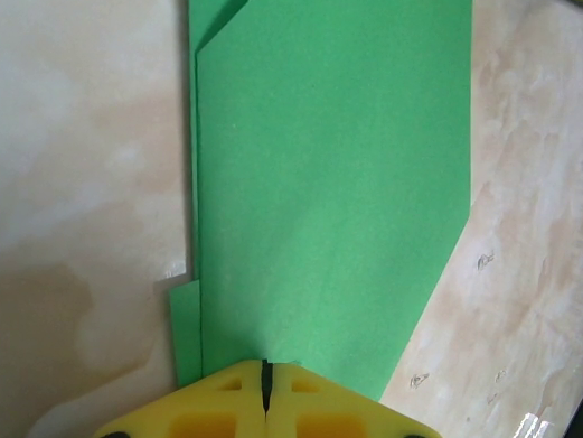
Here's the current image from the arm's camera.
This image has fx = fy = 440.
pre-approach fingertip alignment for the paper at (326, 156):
0.013 m to the right / 0.044 m up.
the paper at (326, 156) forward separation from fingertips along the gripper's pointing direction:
0.023 m.
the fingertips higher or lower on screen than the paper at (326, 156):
Lower.
